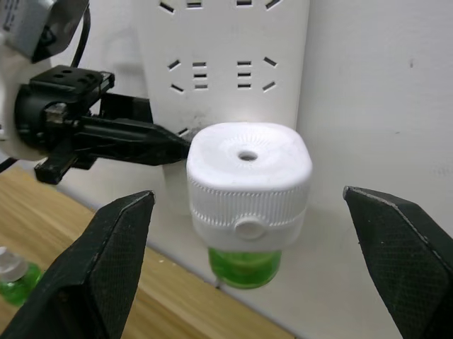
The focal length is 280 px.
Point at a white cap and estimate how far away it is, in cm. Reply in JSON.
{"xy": [249, 169], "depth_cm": 11.0}
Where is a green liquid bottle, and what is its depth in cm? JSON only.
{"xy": [243, 270], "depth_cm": 14.6}
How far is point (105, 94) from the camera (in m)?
0.187
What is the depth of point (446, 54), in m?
0.131
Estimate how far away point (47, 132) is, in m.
0.155
